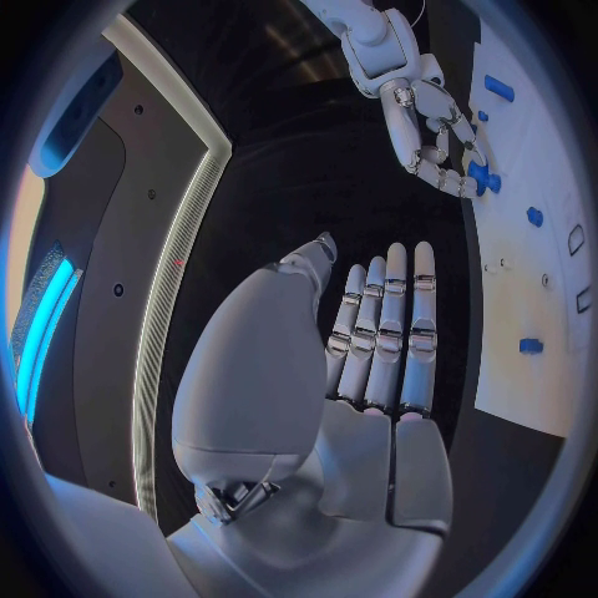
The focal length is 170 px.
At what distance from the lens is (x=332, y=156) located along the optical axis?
0.802m

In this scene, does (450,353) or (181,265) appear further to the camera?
(181,265)

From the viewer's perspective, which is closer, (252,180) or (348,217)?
(348,217)

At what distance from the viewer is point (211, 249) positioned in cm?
104.3

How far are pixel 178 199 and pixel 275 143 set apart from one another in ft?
2.840

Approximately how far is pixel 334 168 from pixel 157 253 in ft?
4.362

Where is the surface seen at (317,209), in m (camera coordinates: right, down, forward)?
(0.069, -0.338, 0.759)

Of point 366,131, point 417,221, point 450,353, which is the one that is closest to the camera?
point 450,353

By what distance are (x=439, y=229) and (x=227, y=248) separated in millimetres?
1090

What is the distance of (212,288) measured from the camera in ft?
3.096

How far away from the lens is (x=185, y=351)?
943 mm

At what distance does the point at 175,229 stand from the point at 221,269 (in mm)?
617

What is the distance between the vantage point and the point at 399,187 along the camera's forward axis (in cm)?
61.6

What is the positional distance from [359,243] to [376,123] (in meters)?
0.679

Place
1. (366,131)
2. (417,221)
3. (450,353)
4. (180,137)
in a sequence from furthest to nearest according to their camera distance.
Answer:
(180,137), (366,131), (417,221), (450,353)

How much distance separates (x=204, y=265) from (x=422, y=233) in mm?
1229

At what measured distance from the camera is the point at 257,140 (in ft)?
3.883

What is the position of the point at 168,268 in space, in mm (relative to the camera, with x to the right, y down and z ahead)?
(-1034, -192, 1068)

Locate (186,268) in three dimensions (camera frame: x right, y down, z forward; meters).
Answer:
(-0.915, -0.196, 1.148)

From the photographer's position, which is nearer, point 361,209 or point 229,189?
point 361,209

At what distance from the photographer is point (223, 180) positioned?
4.044 feet

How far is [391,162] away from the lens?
65.3cm

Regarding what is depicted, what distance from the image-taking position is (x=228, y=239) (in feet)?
3.224
